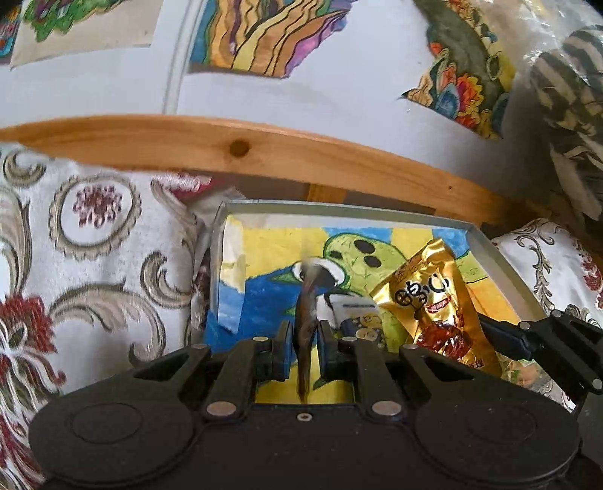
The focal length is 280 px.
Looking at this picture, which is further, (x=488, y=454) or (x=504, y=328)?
(x=504, y=328)

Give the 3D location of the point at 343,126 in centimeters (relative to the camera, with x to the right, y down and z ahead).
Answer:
(5.1, -17.8, 34.4)

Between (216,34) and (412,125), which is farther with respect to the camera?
(412,125)

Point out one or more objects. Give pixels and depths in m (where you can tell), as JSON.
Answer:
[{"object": "thin brown packet", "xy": [307, 298]}, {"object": "tray", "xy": [501, 260], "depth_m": 0.313}]

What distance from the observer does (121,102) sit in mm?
252

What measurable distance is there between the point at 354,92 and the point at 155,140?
253mm

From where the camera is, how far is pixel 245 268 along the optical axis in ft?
0.81

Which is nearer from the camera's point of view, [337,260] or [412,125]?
[337,260]

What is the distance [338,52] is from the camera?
0.29 m

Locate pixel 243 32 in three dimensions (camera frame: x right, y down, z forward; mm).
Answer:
(-74, -272, 250)

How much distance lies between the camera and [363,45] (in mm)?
288

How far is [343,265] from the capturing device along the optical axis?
0.28 m

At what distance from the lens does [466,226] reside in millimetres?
364

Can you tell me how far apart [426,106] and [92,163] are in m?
0.44

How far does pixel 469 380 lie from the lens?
0.07m

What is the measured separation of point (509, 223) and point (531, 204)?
0.10 m

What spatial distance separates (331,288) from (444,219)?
209mm

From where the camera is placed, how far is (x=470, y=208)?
37.6 centimetres
